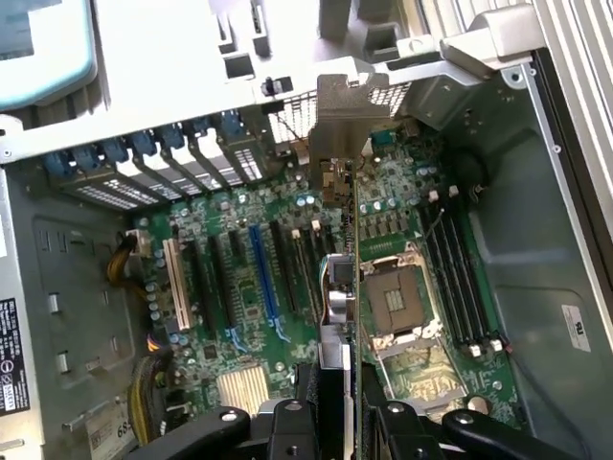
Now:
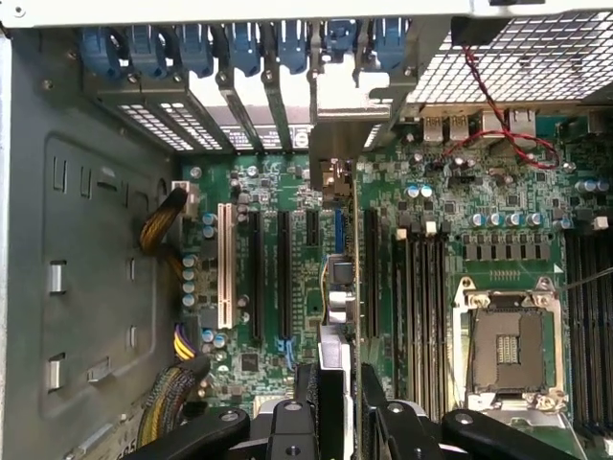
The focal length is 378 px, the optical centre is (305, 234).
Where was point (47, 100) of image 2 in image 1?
[29, 197]
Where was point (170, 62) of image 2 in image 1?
[101, 157]
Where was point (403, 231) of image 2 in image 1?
[296, 231]
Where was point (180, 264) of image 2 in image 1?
[144, 291]
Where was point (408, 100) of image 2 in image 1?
[276, 141]
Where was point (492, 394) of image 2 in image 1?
[391, 335]
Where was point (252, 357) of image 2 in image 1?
[211, 348]
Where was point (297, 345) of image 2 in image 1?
[242, 331]
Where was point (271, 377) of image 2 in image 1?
[228, 359]
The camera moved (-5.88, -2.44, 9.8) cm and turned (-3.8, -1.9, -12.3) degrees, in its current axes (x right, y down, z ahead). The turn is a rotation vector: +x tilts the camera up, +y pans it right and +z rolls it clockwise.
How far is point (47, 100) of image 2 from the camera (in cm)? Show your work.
Same point in image 1: (29, 197)
Lens distortion: small
Without the rotation = (29, 197) rotated by (3.8, 1.9, 12.3) degrees = (61, 116)
Disparity in y = 116 - 100 = 16 px
Pixels from centre = 116 - 234 = -118 px
Depth = (focal length * move down - pixels from centre * move ahead) / disparity = (378 * (-2.44) - (-118) * 9.8) / 16 = (-922.32 - (-1156.4)) / 16 = 234.08 / 16 = 14.6 cm
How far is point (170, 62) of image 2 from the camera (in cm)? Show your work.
Same point in image 1: (101, 157)
Lens distortion: small
Without the rotation = (101, 157) rotated by (3.8, 1.9, 12.3) degrees = (137, 91)
Disparity in x = 137 - 170 = -33 px
Pixels from centre = 137 - 305 = -168 px
Depth = (focal length * move right - pixels from centre * move ahead) / disparity = (378 * (-5.88) - (-168) * 9.8) / (-33) = (-2222.64 - (-1646.4)) / (-33) = -576.24 / (-33) = 17.5 cm
